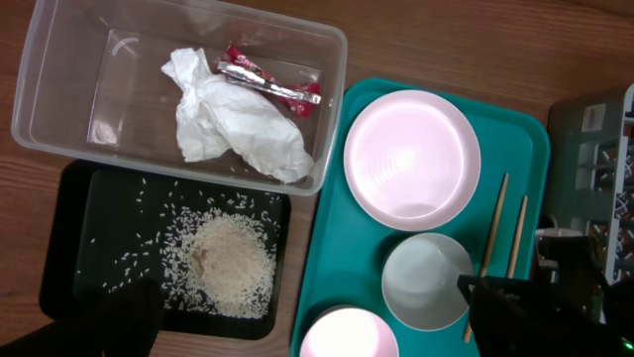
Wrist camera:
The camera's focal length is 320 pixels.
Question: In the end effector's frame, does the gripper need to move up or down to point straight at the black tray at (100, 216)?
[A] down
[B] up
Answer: [A] down

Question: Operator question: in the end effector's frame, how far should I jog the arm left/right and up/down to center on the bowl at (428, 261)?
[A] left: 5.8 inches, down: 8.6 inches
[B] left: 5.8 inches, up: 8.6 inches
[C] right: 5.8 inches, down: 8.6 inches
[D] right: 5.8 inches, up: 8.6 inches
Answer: [C] right: 5.8 inches, down: 8.6 inches

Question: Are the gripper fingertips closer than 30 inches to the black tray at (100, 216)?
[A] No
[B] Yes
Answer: [B] Yes

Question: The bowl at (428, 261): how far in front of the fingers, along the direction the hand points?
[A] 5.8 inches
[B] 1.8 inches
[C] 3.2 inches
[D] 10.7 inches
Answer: [D] 10.7 inches

